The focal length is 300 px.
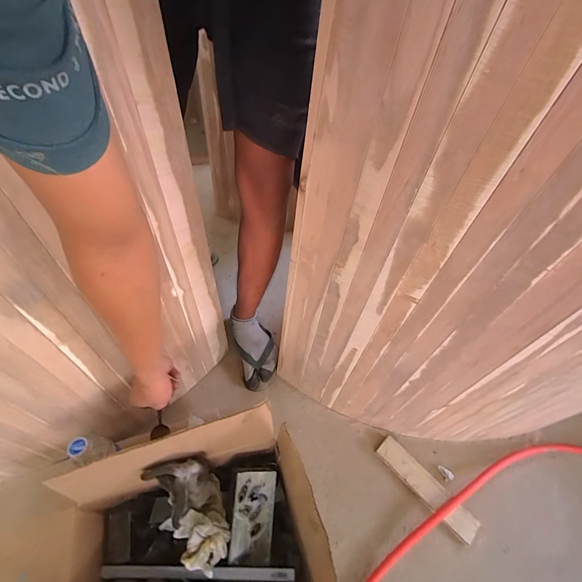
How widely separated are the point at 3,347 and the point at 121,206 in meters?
0.286

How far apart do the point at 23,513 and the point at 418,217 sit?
0.780 meters

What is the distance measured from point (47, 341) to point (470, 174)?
0.542 metres

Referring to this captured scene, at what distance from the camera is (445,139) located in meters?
0.263

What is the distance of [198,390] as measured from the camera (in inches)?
31.20

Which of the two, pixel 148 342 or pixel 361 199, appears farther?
pixel 148 342

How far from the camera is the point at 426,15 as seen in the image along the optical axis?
218 mm

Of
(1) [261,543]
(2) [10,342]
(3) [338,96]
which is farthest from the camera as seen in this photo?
(1) [261,543]

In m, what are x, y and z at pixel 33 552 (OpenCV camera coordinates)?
(-0.396, 0.402, 0.466)

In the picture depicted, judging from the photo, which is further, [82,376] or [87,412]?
[87,412]

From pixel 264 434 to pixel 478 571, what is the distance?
49.7 centimetres

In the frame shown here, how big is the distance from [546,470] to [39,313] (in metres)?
1.084

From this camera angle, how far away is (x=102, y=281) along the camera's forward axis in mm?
288

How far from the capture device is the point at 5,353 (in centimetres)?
38.5

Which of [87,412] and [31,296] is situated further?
[87,412]

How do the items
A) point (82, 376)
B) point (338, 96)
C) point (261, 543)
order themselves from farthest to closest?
point (261, 543), point (82, 376), point (338, 96)

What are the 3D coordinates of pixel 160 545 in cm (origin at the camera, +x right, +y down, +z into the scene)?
(-23.3, 45.3, 54.1)

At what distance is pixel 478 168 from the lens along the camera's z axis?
0.266 meters

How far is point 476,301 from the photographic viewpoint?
37.0cm

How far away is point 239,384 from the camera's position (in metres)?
0.816

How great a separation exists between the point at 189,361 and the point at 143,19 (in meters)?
0.614

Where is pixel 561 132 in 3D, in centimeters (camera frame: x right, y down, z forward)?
(20.1, -11.8, 22.6)

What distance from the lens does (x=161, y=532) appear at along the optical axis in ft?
1.805
